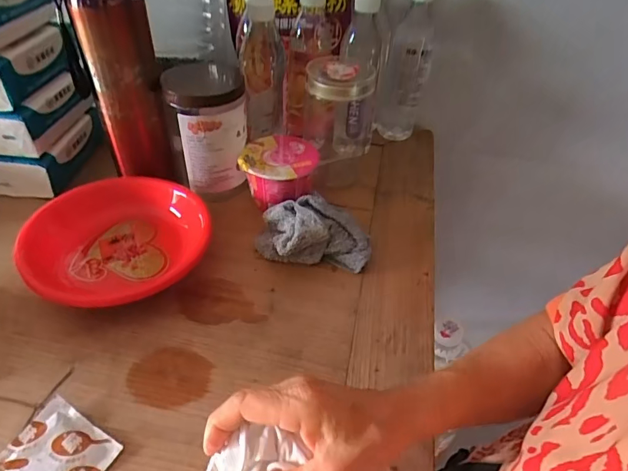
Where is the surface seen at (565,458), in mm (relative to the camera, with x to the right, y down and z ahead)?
(138, 122, 243)

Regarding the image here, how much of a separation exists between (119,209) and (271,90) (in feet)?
0.873

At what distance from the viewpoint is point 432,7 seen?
605 mm

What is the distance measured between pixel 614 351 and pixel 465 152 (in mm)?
587

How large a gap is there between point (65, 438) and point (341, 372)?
235 millimetres

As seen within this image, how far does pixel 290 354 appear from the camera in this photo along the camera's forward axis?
0.432 m

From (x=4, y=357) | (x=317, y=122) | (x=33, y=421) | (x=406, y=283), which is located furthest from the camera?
(x=317, y=122)

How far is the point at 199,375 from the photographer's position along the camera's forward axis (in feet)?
1.349

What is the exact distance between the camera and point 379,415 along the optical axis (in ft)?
0.893

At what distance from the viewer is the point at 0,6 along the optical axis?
47.9 centimetres

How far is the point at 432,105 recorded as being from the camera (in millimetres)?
737

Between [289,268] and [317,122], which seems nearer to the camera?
[289,268]

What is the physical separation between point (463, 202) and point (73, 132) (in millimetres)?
660

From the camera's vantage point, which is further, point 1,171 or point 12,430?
point 1,171

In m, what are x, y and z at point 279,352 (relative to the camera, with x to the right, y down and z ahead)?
(-0.033, 0.114, 0.431)

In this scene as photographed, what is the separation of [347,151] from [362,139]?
0.032 m

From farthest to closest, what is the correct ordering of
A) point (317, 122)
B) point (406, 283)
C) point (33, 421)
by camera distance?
point (317, 122) → point (406, 283) → point (33, 421)

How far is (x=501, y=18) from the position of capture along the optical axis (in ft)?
2.312

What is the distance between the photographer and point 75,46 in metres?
0.477

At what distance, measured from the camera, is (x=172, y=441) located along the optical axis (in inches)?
14.40

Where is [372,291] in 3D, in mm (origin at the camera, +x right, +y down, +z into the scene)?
(66, 62, 495)

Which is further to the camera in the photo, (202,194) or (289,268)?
(202,194)

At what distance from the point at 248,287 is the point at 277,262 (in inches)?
1.88
